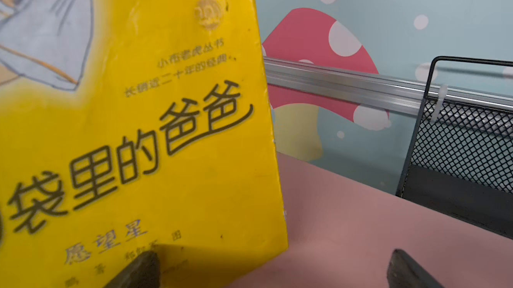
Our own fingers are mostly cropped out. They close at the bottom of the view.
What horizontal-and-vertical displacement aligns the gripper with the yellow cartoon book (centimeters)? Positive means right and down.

-5.6, -4.3

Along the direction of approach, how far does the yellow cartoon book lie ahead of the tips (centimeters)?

0.8

